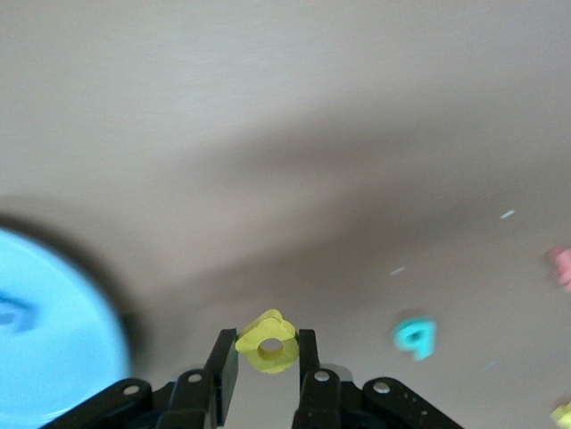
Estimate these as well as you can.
Query: What's the camera depth reading for the surface at <261, 386>? Reply in plain English.
Result: Looks like 274 millimetres.
Query: whats closer to the camera the surface at <188, 134> or the surface at <243, 315>
Reply in plain English.
Result: The surface at <188, 134> is the nearer one.
Query: Would you say the surface at <550, 289> lies more than 100 millimetres from where the camera is?
Result: Yes
Query: what is distance of the surface at <263, 157> to the camera
Reply in plain English.
Result: The depth is 220 millimetres.
Query: So how far away from us is the surface at <33, 79> in this picture? Reply in plain English.
Result: Its depth is about 203 millimetres.
Query: Give the 3D distance separating the surface at <33, 79> and the surface at <550, 289>. Reply in plain English.
Result: About 374 millimetres.
Query: Straight-line distance, the surface at <261, 386> to the surface at <247, 204>? Reply in plain English.
Result: It's about 150 millimetres.
